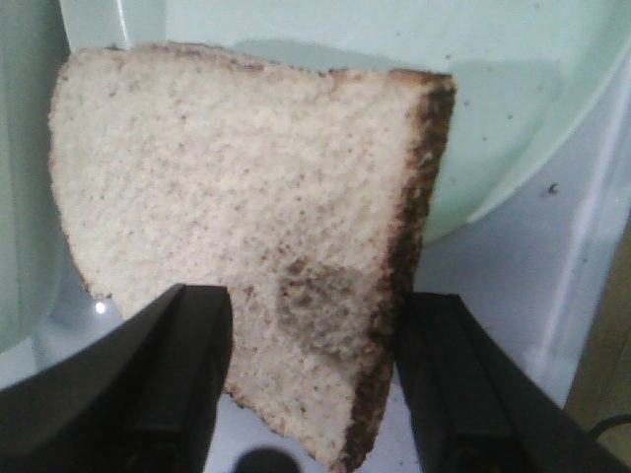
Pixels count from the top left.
**What's the z-distance of pixel [483, 335] from the camera?
[A] 5.3 cm
[B] 9.6 cm**
[B]

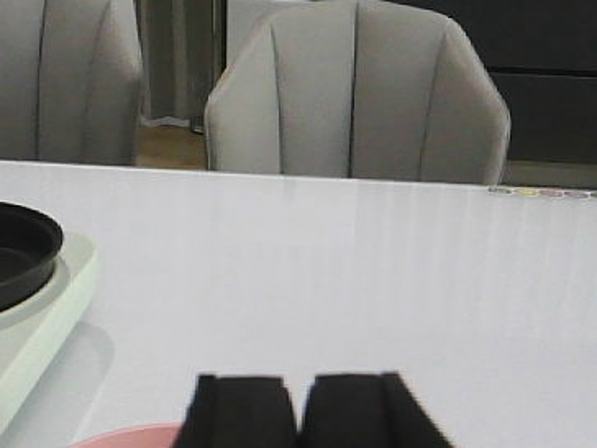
**What's the z-distance of pixel [236, 112] from the camera?
[A] 250.5 cm
[B] 126.9 cm**
[B]

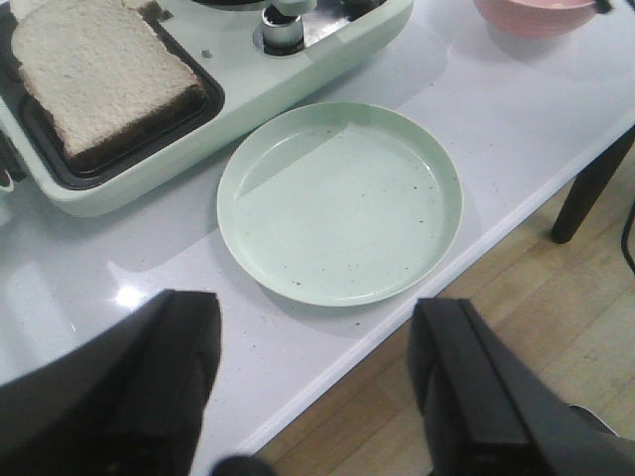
**What's the z-distance of pixel [61, 461] from the camera?
[A] 6.6 cm
[B] 4.3 cm
[C] 2.8 cm**
[A]

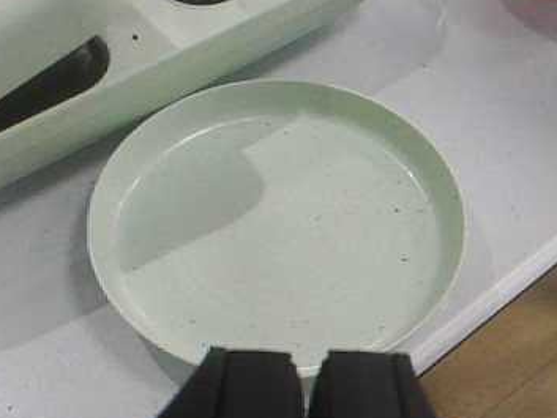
**What's the z-distance of pixel [270, 376] from the camera?
[A] 10.6 cm
[B] 5.6 cm**
[A]

